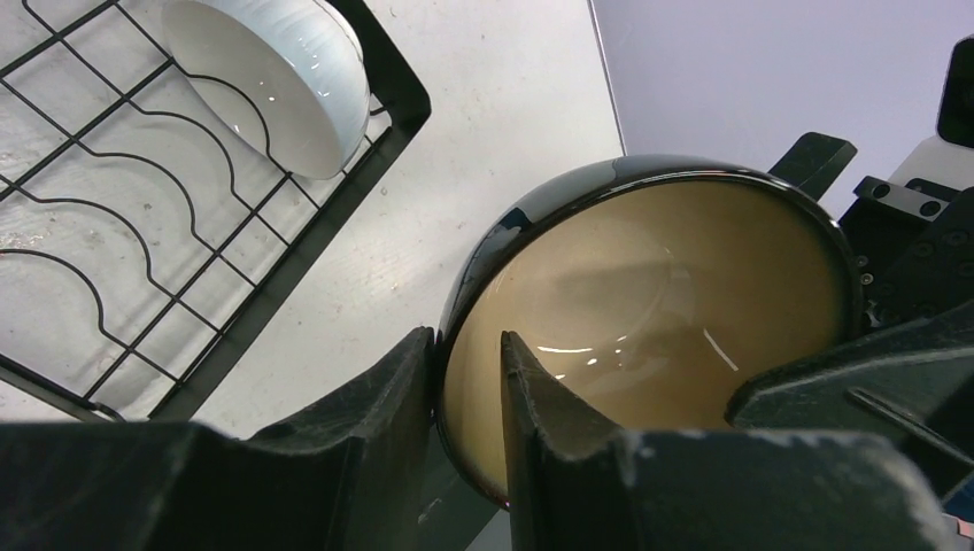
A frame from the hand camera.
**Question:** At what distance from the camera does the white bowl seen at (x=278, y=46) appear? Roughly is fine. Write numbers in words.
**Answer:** twenty-three centimetres

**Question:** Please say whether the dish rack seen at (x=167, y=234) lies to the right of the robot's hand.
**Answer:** no

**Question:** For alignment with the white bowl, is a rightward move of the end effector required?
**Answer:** no

